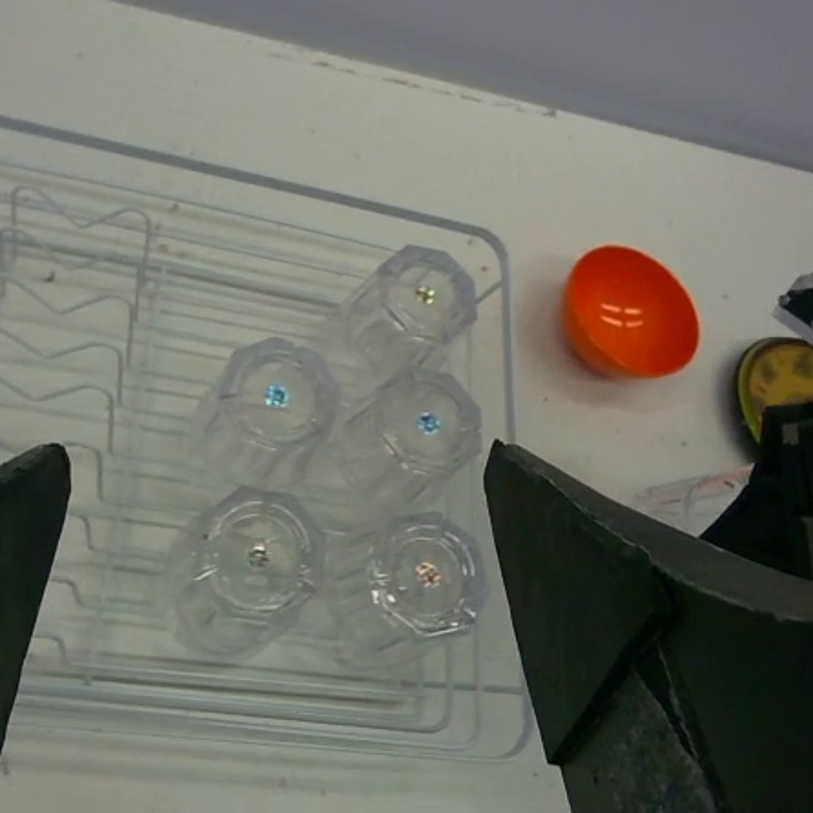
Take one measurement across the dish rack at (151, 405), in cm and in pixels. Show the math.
Real size ≈ 40.0 cm
Opposite edges: (79, 728), (206, 165)
Apparent size = √((206 - 79)² + (728 - 165)²) = 577 px
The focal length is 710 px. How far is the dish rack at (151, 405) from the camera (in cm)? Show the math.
Depth = focal length · real size / apparent size = 710 · 40.0 / 577 = 49.2 cm
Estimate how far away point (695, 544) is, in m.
0.093
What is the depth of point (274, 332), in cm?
51.7
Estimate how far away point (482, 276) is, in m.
0.585
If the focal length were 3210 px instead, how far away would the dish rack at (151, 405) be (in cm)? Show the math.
Depth = focal length · real size / apparent size = 3210 · 40.0 / 577 = 222.5 cm
